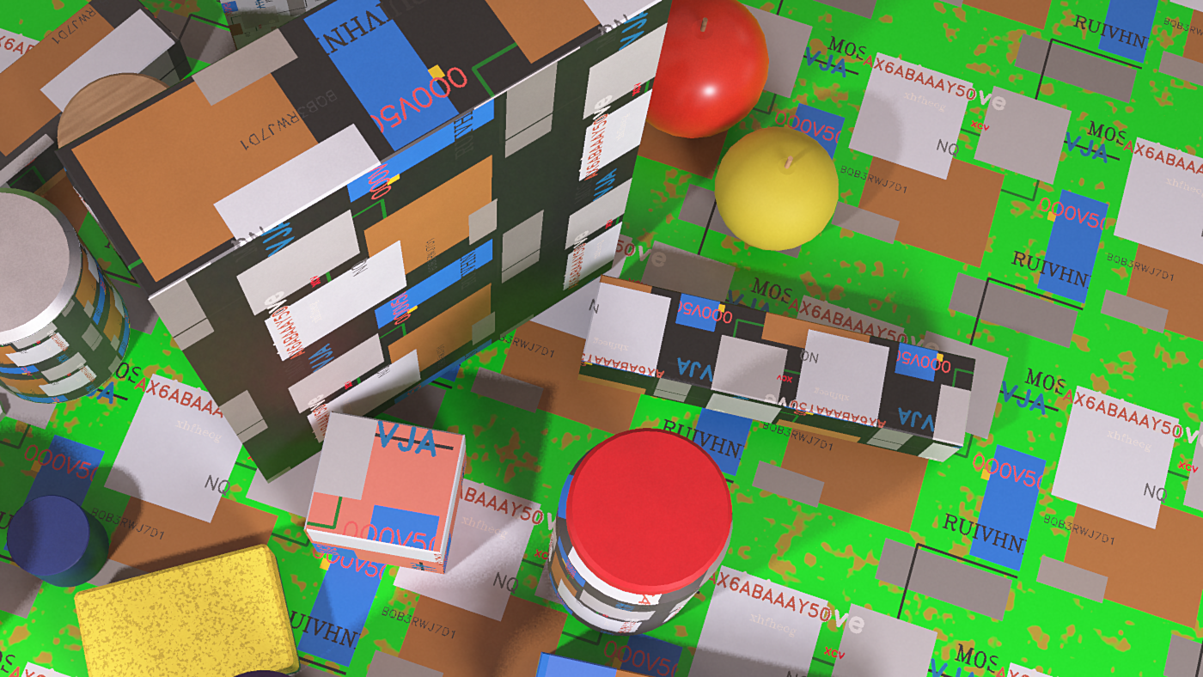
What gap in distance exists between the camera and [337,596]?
0.770 metres

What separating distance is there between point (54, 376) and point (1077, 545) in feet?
1.682

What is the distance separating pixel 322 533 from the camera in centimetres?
71.7

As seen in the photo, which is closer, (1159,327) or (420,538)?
(420,538)

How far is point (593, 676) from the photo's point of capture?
28.73 inches

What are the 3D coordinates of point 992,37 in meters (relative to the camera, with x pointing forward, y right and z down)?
(0.886, 0.220, -0.170)

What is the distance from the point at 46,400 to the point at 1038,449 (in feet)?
1.651

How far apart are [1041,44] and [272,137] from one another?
518mm

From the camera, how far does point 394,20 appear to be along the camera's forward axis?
0.540 metres

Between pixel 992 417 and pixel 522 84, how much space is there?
1.265 ft

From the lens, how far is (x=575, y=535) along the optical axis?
643 mm

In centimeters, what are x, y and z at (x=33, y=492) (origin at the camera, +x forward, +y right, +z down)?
(77.5, -28.0, 7.6)

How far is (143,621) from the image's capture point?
28.64 inches

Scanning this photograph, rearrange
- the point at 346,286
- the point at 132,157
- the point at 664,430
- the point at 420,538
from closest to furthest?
the point at 132,157 → the point at 346,286 → the point at 664,430 → the point at 420,538

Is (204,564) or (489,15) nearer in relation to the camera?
(489,15)

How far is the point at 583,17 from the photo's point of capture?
1.790 feet

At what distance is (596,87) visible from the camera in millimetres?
585

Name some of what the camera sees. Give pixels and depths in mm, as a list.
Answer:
- box [374,196]: 546 mm
